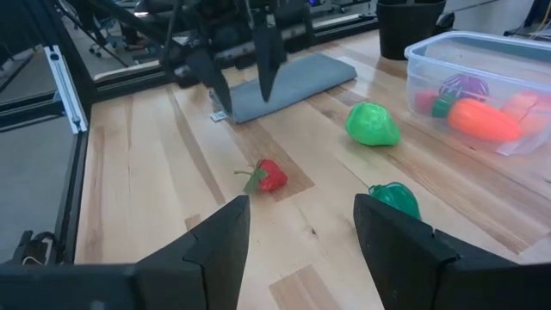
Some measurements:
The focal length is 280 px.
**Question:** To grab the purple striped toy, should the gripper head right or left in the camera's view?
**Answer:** right

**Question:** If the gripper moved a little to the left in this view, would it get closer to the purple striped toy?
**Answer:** no

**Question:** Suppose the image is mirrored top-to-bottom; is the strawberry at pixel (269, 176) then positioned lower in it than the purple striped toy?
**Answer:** no

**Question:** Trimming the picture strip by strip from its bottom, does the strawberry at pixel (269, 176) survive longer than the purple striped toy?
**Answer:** no

